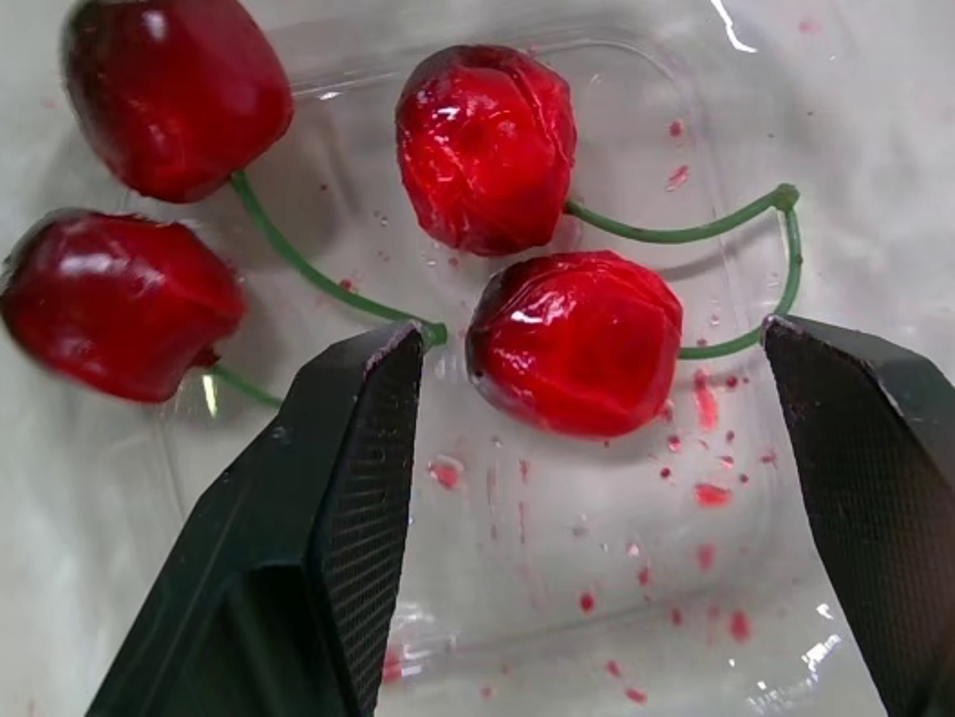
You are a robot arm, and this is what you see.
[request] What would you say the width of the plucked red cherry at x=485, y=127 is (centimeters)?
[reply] 2.7 cm.
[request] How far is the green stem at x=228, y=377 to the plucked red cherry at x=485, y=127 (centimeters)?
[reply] 6.1 cm.
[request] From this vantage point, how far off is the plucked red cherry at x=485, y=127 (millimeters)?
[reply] 103 mm.
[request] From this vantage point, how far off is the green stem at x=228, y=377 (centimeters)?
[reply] 11.9 cm.
